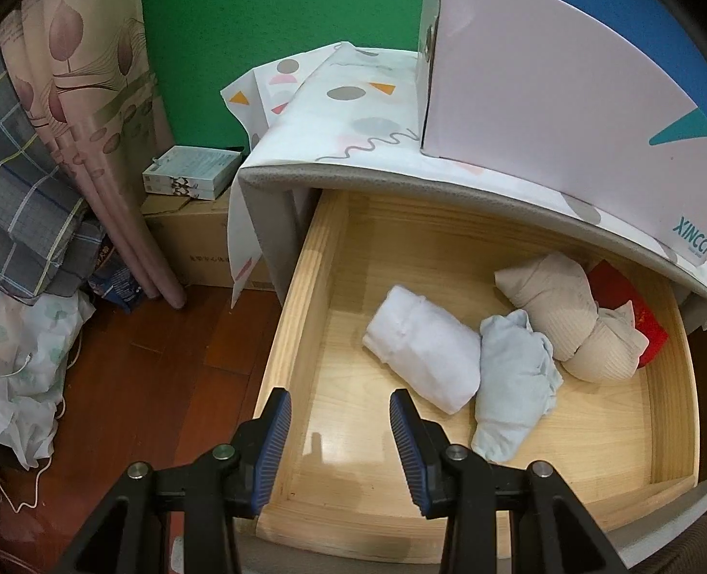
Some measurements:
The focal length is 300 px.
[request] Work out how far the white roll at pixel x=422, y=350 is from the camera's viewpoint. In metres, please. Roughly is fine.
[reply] around 0.19 meters
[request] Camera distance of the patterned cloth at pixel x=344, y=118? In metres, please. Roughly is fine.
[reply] around 0.18 meters
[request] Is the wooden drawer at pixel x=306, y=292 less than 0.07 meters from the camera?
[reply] no
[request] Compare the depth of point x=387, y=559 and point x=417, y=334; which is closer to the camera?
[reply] point x=387, y=559
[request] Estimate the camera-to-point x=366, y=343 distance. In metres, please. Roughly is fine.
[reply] around 0.22 meters
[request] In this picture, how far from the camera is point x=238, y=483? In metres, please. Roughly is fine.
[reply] around 0.06 meters
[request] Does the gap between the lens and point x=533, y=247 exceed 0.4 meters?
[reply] no
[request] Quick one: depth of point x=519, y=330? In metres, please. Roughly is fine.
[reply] around 0.20 meters
